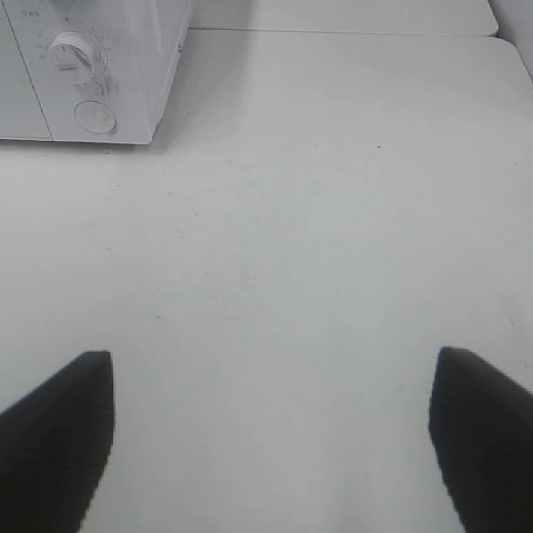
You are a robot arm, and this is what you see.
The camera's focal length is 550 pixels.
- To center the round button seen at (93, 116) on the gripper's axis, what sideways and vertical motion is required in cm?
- Shift it 15 cm left and 0 cm up.
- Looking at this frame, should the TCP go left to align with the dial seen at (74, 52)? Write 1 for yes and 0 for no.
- 1
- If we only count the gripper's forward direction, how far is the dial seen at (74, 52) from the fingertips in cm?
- 36 cm more.
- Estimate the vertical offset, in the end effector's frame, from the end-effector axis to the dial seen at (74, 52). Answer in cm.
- Go 6 cm up.
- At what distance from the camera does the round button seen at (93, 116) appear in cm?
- The round button seen at (93, 116) sits about 50 cm away.
